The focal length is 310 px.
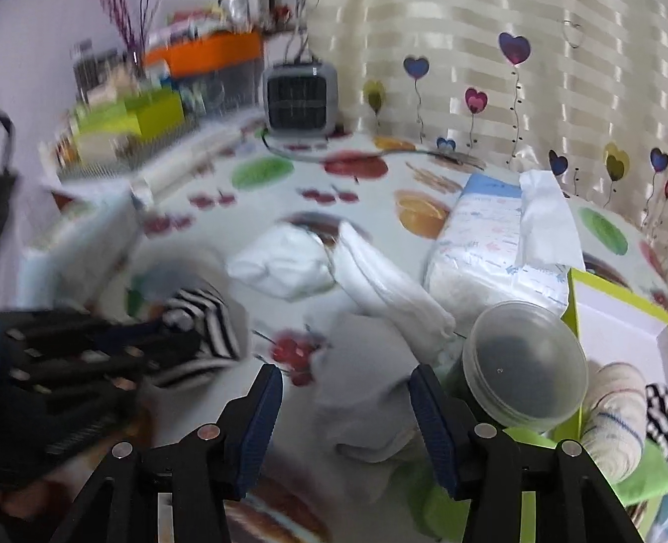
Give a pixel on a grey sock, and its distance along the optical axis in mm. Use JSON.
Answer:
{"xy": [366, 359], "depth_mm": 133}

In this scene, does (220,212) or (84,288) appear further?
(220,212)

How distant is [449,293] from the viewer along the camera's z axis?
0.172 meters

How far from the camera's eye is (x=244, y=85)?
64.6 cm

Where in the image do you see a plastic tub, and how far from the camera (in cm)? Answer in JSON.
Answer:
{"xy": [525, 364], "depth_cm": 11.5}

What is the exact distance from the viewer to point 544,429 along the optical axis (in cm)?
9.3

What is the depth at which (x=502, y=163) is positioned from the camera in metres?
0.517

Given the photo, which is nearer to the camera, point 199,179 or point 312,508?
point 312,508

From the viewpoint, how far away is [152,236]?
11.50 inches

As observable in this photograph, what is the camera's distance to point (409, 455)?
140 millimetres

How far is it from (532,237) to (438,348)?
0.284 feet

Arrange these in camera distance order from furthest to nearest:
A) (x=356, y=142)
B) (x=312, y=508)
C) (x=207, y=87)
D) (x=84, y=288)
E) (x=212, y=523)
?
(x=207, y=87), (x=356, y=142), (x=84, y=288), (x=312, y=508), (x=212, y=523)

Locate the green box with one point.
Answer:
(619, 310)

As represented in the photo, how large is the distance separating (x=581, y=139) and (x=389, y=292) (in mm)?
547

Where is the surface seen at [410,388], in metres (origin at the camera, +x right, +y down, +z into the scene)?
(0.030, 0.045, 0.110)

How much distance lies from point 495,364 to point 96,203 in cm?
35.8

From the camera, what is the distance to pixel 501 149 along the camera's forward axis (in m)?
0.503

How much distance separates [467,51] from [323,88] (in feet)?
0.908

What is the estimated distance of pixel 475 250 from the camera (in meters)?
0.160

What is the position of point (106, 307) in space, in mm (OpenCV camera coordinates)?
(-208, 28, 222)
